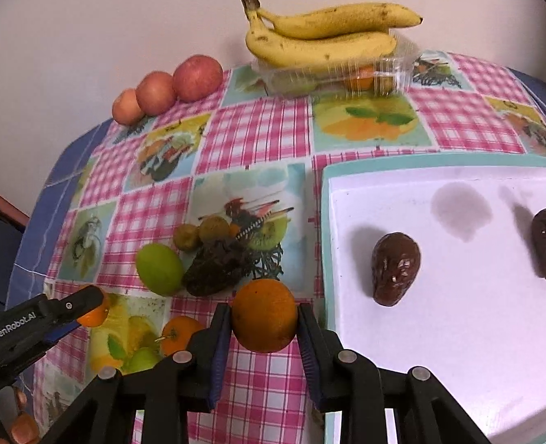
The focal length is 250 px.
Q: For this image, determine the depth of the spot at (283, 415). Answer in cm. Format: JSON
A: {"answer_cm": 13.5}
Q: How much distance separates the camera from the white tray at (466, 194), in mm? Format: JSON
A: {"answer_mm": 163}
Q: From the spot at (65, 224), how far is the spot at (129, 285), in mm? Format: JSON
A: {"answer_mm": 243}
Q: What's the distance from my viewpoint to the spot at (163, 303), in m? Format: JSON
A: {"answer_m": 0.202}
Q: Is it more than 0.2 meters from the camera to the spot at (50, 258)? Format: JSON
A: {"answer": true}
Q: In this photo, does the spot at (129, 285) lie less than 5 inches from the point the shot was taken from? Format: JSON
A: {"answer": false}
